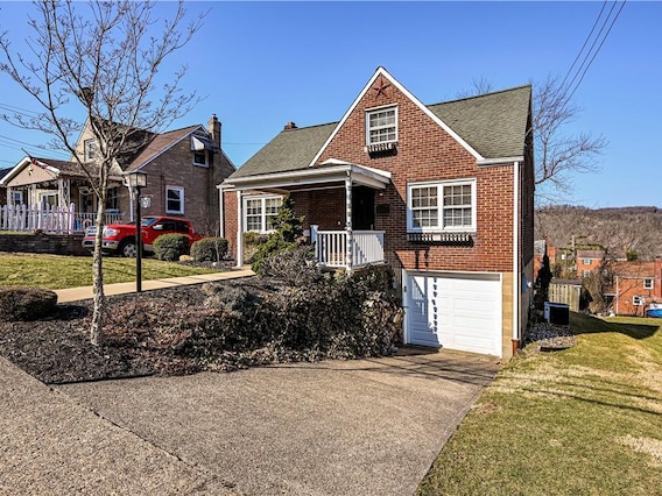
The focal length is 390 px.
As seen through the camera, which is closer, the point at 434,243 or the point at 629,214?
the point at 434,243

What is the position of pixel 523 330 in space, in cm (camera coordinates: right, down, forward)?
(614, 261, 1234)

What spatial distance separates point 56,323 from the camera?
7.26m

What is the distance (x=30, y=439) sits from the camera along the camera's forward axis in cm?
385

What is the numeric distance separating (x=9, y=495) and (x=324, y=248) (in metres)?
8.87

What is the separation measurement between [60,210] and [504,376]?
58.6 feet

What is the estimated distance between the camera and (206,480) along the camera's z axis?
11.5 feet

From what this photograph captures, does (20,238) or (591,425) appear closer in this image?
(591,425)

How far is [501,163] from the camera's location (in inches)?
431

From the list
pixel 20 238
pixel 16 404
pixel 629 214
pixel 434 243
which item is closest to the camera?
pixel 16 404

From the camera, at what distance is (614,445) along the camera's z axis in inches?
199

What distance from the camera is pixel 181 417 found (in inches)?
184

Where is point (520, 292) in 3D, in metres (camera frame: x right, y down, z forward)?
(5.41, 1.28, 11.08)

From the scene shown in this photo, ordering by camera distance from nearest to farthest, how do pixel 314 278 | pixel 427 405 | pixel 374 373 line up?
pixel 427 405
pixel 374 373
pixel 314 278

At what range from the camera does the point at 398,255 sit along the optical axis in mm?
12782

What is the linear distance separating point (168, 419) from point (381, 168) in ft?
34.2

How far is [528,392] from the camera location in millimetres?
7278

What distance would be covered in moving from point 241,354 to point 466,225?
775 centimetres

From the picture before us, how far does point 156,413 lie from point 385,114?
37.6 feet

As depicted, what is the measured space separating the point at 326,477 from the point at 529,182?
15085 millimetres

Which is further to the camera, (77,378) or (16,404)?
(77,378)

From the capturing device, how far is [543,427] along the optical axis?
219 inches

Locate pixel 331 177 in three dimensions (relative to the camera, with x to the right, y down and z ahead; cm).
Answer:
(2, -203, 1116)
